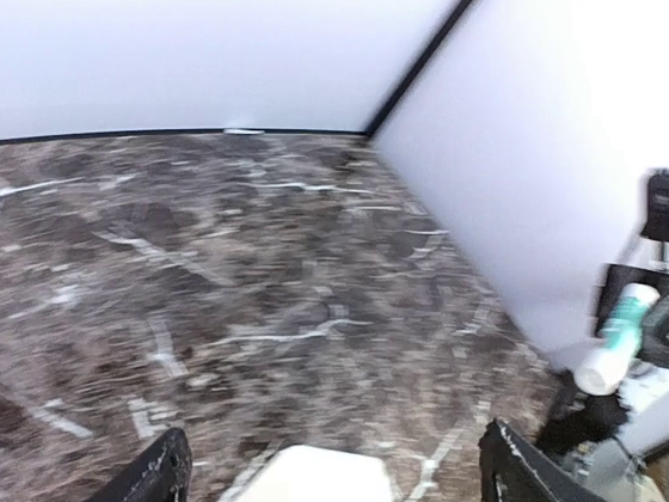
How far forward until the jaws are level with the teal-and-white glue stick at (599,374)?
Close to 0.069 m.
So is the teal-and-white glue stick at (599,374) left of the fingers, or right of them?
It's right for the teal-and-white glue stick at (599,374).
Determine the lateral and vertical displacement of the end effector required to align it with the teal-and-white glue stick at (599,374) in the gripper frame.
It's 0.142 m to the right and 0.054 m down in the gripper's frame.
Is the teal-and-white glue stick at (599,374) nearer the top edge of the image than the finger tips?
Yes.
